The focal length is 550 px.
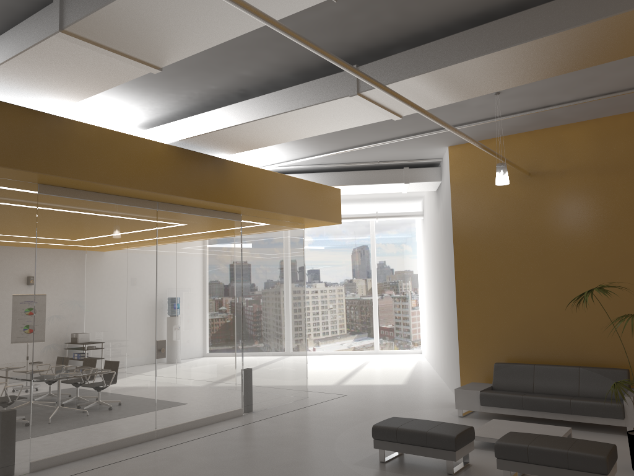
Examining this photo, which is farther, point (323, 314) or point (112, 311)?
point (323, 314)

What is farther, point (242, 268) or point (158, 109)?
point (242, 268)

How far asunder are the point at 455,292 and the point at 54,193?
6.50 m

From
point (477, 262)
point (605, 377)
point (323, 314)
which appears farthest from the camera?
point (323, 314)

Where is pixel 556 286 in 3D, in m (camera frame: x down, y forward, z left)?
(0.76, 8.64, -3.76)

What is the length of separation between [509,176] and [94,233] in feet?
21.4

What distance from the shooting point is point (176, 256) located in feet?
26.5

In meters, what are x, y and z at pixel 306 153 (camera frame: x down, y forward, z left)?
(-1.55, 10.10, 0.19)

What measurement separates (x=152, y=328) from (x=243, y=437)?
195 centimetres

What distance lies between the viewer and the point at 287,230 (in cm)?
1020

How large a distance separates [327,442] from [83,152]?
470 cm

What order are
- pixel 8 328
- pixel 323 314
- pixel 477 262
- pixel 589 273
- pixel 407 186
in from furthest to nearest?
pixel 323 314, pixel 407 186, pixel 477 262, pixel 589 273, pixel 8 328

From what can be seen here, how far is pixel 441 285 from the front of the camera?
11.6m

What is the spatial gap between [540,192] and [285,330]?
4.94 meters

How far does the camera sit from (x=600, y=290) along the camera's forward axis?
5929 mm

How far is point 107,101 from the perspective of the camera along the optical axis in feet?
23.8

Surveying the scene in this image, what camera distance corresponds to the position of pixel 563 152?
28.6 ft

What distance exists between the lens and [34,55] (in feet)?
16.3

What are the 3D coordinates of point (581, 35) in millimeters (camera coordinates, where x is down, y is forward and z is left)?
(-1750, 4753, -2291)

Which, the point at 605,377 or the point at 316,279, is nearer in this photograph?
the point at 605,377

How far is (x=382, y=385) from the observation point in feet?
37.6

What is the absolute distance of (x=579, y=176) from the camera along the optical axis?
8.56 metres

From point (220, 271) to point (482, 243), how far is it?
4441mm
